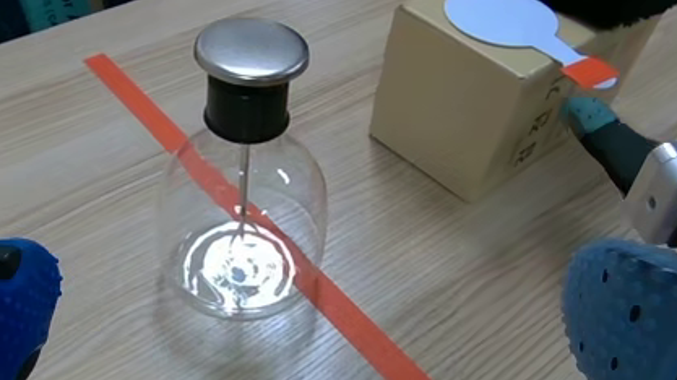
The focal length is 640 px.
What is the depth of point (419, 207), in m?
0.427
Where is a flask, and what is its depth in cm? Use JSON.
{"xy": [229, 250], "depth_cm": 32.9}
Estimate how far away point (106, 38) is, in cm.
54.5
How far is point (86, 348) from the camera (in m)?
0.349
